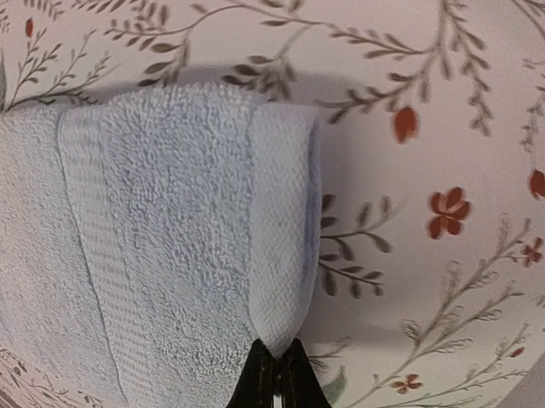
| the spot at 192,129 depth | 7.7 centimetres. |
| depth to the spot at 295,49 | 7.3 centimetres. |
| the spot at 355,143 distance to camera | 7.8 centimetres. |
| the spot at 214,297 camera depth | 9.2 centimetres. |
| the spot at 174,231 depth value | 8.8 centimetres. |
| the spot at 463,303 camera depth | 8.7 centimetres. |
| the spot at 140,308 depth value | 10.1 centimetres. |
